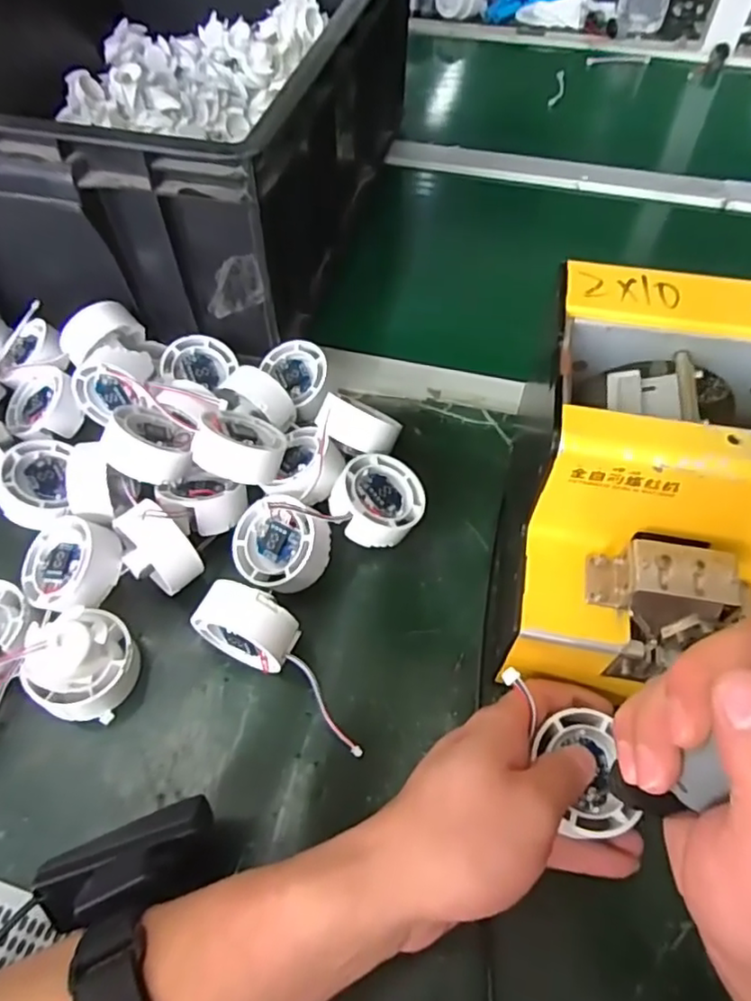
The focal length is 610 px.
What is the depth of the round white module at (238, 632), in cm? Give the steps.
Opposite edges: (202, 599), (292, 649)
Actual span ≈ 5.5 cm
Span in the image = √((292 - 202)² + (649 - 599)²) = 103 px
Distance from the camera = focal length × actual span / span in the image = 610 × 5.5 / 103 = 32.6 cm
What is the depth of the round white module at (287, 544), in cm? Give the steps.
Opposite edges: (231, 544), (331, 544)
Actual span ≈ 5.9 cm
Span in the image = 331 - 231 = 100 px
Distance from the camera = focal length × actual span / span in the image = 610 × 5.9 / 100 = 36.0 cm
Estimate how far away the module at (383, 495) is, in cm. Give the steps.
Opposite edges: (328, 501), (426, 501)
Actual span ≈ 6.0 cm
Span in the image = 426 - 328 = 98 px
Distance from the camera = focal length × actual span / span in the image = 610 × 6.0 / 98 = 37.3 cm
